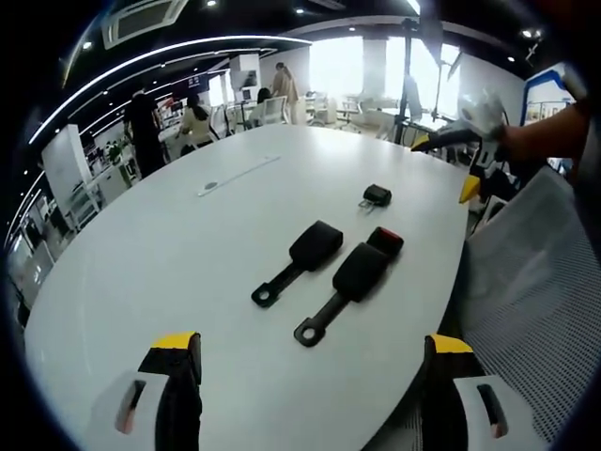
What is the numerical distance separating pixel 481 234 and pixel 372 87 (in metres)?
4.472

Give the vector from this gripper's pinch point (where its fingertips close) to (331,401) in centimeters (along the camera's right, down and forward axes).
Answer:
(1.9, 10.5, 3.5)

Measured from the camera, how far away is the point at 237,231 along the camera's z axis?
33.1 centimetres

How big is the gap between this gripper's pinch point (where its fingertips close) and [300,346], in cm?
10.2

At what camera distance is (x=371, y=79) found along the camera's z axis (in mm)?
3087

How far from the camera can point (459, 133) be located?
238 millimetres

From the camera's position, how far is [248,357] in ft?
0.608

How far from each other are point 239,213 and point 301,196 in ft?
0.425

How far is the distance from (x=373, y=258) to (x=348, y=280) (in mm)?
44

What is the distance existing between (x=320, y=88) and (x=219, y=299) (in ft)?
16.714

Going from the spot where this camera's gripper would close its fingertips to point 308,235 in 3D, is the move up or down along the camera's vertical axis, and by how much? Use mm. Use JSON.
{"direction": "up", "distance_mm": 65}

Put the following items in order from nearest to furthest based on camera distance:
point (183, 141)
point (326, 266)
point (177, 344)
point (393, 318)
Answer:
point (177, 344), point (393, 318), point (326, 266), point (183, 141)

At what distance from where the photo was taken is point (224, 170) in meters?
0.524

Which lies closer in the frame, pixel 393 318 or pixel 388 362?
pixel 388 362

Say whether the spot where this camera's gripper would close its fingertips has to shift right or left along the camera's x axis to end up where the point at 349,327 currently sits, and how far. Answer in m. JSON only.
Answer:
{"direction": "right", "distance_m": 0.042}

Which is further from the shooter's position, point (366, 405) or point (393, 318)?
point (393, 318)

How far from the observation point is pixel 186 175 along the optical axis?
533 millimetres

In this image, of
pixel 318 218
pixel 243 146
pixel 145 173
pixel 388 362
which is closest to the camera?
pixel 388 362

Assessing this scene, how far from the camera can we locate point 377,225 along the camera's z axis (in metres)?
0.335

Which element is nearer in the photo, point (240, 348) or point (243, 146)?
point (240, 348)

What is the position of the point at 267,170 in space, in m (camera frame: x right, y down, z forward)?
(-0.114, -0.185, 0.500)

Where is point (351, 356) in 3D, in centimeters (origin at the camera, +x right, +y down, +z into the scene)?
(4.5, 12.7, 18.6)

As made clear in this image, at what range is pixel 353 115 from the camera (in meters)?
3.680

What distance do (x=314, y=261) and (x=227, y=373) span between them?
17.9 cm

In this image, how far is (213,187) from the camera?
1.488 ft

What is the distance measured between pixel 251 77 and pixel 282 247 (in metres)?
3.582

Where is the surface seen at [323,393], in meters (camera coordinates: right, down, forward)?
(0.014, 0.156, 0.158)
